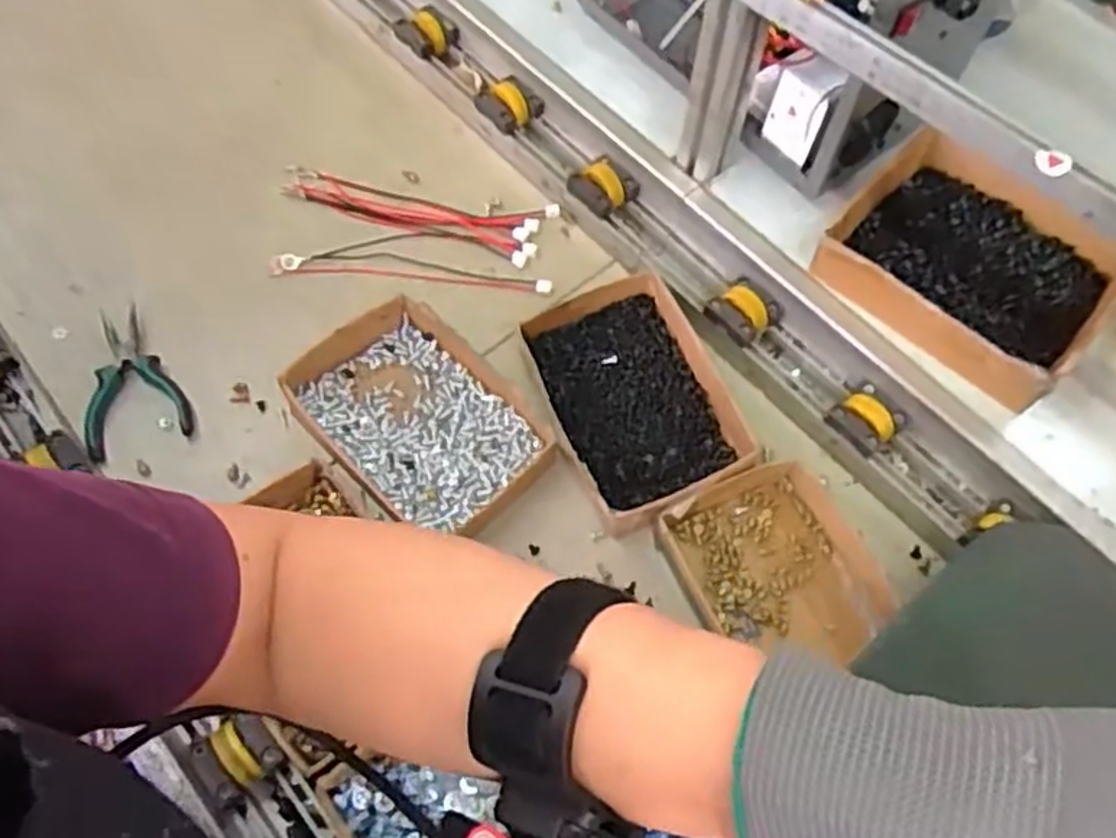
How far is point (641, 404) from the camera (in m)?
0.766
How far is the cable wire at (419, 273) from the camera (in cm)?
87.1
